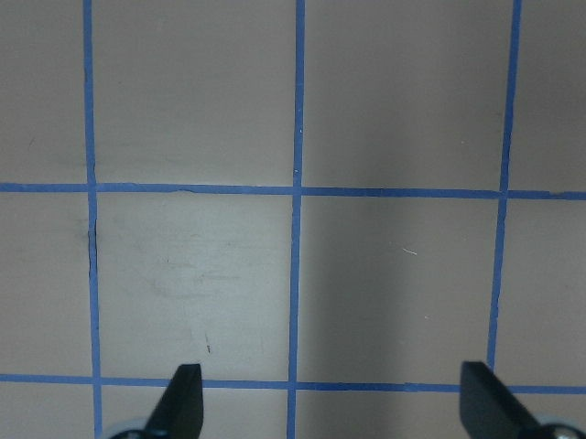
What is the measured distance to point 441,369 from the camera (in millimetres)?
517

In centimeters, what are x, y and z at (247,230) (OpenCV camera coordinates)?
(-5.9, 1.5, 50.2)

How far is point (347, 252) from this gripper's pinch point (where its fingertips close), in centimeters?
34.8

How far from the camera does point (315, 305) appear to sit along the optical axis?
1.676 ft

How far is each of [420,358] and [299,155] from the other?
0.943 ft

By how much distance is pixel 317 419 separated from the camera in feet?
1.724

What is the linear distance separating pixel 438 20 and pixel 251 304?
0.392m

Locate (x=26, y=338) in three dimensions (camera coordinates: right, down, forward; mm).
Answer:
(-332, 148, 517)

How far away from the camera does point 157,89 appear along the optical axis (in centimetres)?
48.6

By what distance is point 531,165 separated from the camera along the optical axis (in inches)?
19.37

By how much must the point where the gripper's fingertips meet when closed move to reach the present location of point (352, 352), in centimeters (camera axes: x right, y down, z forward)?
(5.6, 10.5, 35.6)

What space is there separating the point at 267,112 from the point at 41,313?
1.200 ft

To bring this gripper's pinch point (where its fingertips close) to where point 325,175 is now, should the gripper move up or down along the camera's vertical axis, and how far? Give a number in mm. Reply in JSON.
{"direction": "up", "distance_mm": 109}

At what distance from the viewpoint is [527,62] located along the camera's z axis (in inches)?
18.91

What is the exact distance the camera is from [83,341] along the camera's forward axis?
1.696ft

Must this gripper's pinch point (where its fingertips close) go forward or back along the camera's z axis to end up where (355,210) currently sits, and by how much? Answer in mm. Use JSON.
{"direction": "forward", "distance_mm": 339}

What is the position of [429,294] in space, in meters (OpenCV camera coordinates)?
(0.159, 0.091, 0.508)

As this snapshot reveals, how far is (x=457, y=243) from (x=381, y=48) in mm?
244

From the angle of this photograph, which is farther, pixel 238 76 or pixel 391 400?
pixel 391 400

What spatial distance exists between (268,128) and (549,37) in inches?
13.18

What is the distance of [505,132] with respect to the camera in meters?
0.488

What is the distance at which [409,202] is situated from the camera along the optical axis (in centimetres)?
49.7

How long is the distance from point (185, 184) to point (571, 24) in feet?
1.566
